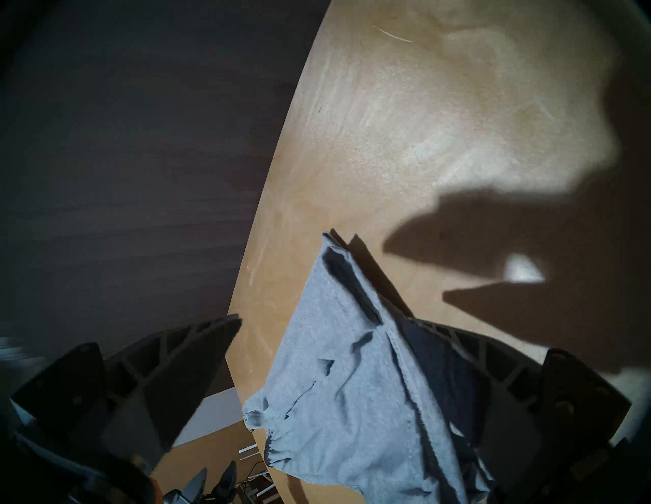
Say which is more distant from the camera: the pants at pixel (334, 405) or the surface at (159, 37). surface at (159, 37)
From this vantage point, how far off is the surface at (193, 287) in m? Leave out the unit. 1.436
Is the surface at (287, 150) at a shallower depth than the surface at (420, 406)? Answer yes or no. no
